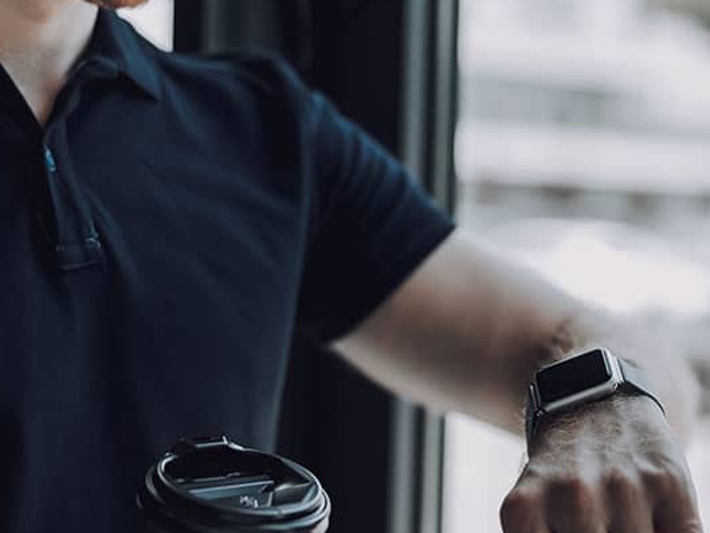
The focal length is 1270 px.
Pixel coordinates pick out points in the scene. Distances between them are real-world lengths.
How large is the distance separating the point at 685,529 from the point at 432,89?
74cm

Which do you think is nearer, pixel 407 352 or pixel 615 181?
pixel 407 352

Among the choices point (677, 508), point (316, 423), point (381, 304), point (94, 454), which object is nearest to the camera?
point (677, 508)

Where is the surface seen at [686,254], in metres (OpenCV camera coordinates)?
(0.54, -0.02, 2.05)

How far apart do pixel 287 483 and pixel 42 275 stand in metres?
0.36

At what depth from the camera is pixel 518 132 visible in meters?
1.82

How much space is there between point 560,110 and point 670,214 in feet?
0.90

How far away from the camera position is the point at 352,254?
3.74ft

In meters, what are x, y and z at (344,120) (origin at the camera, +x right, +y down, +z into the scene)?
(-0.01, -0.14, 1.19)

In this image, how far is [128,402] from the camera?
0.99 metres

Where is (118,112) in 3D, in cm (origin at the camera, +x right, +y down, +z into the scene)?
(-20, -13, 108)

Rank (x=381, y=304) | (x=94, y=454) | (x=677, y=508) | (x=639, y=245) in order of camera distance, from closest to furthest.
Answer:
(x=677, y=508) → (x=94, y=454) → (x=381, y=304) → (x=639, y=245)

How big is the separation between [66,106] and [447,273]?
354 millimetres

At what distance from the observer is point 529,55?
1840mm

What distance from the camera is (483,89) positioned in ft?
5.32

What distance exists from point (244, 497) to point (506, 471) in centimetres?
104

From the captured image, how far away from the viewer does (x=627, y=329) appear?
1059mm

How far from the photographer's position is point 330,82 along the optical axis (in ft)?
4.60

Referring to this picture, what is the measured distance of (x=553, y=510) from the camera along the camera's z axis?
0.75m

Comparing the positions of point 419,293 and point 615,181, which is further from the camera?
point 615,181

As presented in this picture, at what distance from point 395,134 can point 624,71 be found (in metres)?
0.91

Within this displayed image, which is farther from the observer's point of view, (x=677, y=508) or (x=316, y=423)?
(x=316, y=423)

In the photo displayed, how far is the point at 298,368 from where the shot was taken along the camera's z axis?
4.68 feet
